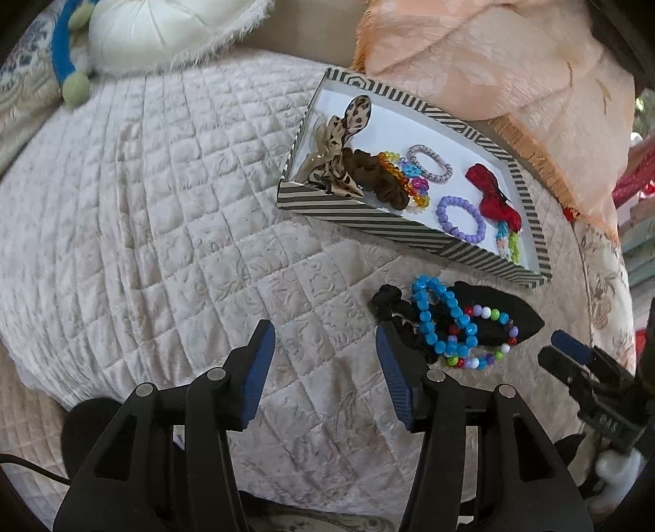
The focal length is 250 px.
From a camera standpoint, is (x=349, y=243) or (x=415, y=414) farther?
(x=349, y=243)

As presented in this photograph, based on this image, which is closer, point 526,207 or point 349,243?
point 349,243

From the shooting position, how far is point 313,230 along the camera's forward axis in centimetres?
19.7

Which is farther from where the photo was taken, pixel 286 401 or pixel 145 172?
pixel 145 172

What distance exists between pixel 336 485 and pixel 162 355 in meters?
0.15

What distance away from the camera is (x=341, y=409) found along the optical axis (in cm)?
15.0

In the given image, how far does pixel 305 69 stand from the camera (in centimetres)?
31.4

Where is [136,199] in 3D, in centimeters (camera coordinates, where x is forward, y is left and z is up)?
(16.7, 16.2, 6.0)

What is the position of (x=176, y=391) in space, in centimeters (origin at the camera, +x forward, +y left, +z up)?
(7.0, 5.2, -4.3)

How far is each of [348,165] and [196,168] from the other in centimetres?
13.5

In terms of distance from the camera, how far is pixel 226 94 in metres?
0.25

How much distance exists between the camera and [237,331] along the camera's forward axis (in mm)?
153

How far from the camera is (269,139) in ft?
0.75

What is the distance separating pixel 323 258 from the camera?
0.19 meters

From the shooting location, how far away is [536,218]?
0.845 feet

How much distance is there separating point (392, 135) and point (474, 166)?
0.409 ft

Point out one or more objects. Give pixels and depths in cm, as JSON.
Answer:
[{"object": "quilted bed cover", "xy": [172, 213], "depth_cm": 17.3}, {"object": "brown scrunchie", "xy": [377, 175], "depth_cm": 20.0}]

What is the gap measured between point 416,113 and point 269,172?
0.24 m
